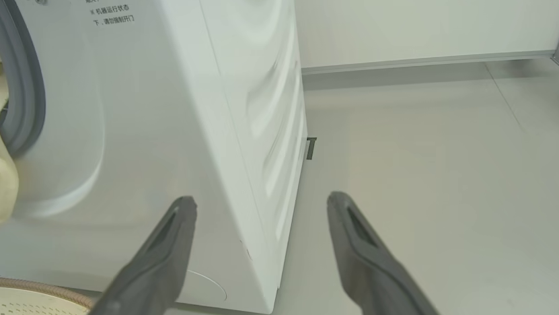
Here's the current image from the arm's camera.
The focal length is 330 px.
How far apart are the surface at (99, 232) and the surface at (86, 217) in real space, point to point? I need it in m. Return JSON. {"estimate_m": 0.028}
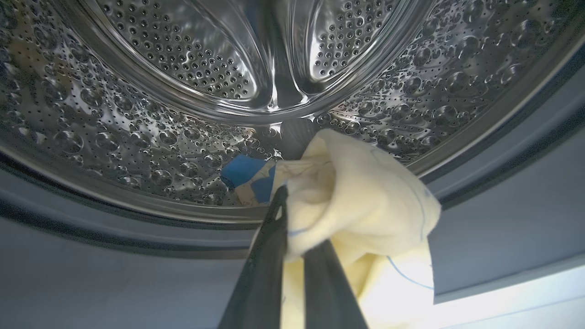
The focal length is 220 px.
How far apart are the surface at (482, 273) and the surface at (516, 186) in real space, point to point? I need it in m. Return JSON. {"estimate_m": 0.059}
